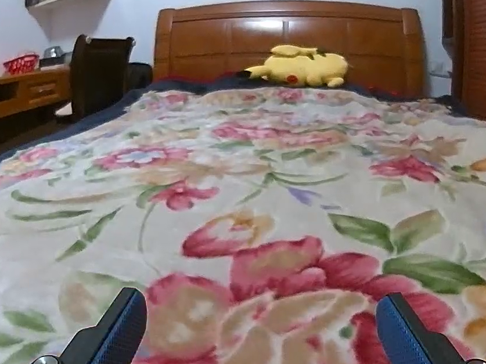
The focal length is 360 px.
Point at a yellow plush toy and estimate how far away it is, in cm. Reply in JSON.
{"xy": [291, 65], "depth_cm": 154.8}
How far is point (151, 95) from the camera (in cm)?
154.2
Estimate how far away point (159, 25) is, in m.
1.791
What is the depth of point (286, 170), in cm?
59.5
